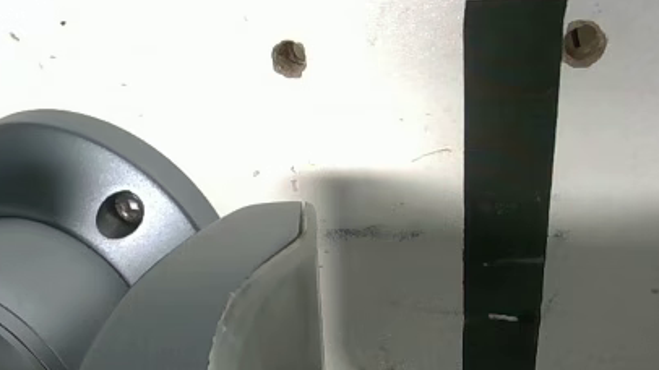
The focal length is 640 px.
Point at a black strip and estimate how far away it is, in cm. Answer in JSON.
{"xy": [513, 36], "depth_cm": 13.2}
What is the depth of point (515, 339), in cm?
17.3
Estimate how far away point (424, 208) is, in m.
0.16
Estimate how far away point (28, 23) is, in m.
0.16
